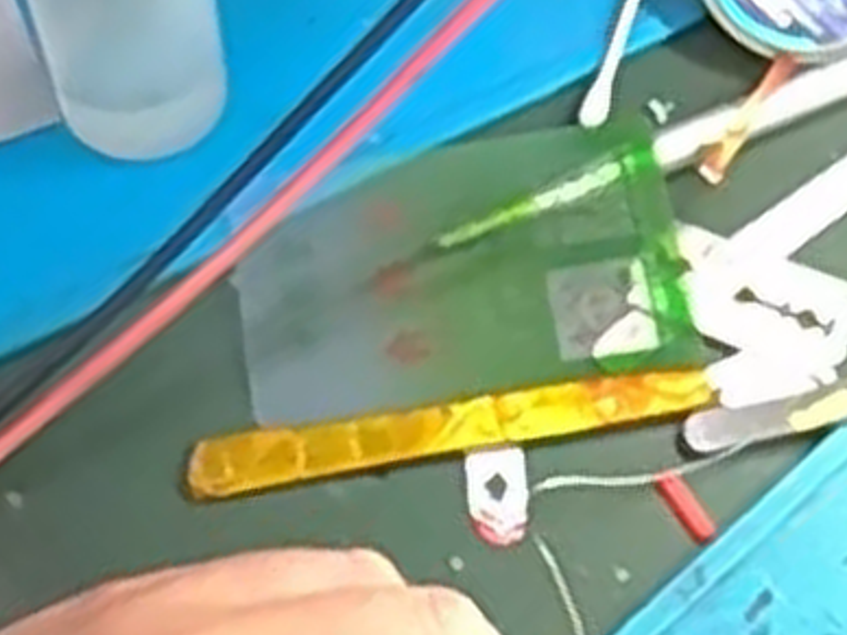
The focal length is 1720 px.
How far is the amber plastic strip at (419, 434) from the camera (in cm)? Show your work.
Edges: (184, 475), (711, 381)
Real size ≈ 9.9 cm
Apparent size = sqrt((711 - 184)^2 + (475 - 381)^2) = 535 px
Distance from the camera = focal length * real size / apparent size = 1720 * 9.9 / 535 = 31.8 cm
